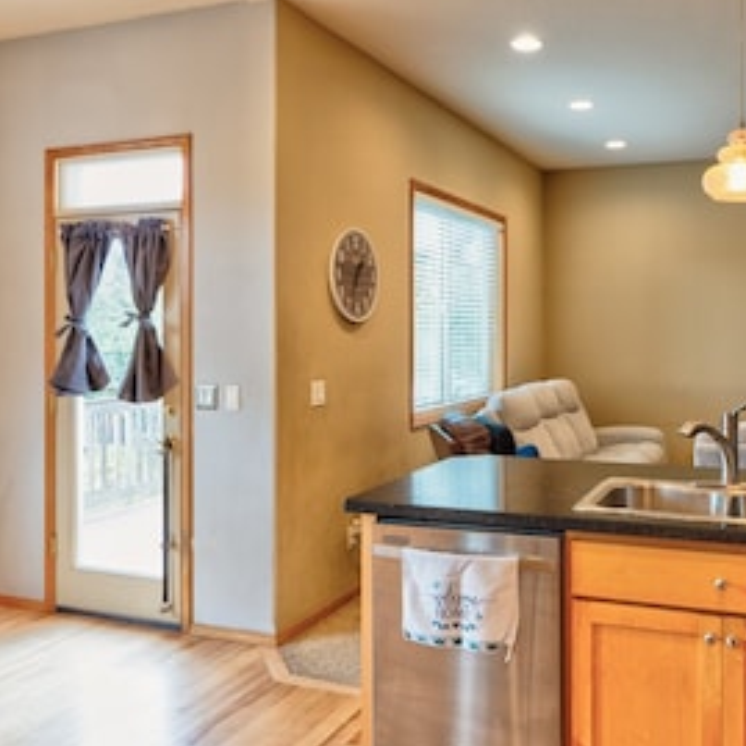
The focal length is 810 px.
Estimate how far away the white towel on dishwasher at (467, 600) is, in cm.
222.1
